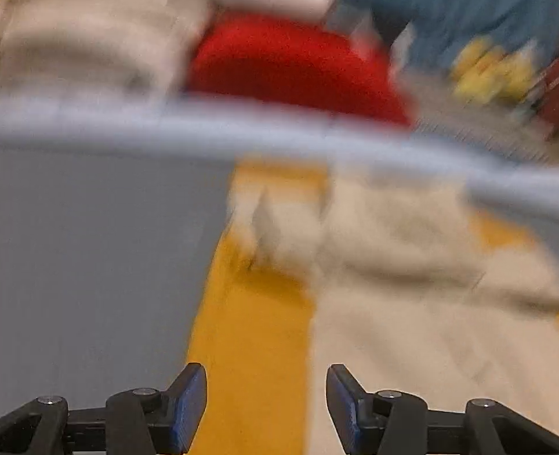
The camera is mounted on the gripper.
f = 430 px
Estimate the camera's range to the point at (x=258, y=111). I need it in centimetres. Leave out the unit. 105.1
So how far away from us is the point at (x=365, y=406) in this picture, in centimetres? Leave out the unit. 9.6
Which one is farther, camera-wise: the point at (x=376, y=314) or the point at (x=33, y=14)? point at (x=33, y=14)
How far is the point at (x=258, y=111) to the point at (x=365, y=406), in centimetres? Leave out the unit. 101.6
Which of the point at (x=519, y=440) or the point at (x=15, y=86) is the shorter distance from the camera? point at (x=519, y=440)
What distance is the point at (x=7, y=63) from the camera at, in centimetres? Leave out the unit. 95.5
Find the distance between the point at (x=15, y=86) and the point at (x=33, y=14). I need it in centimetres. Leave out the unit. 20.9
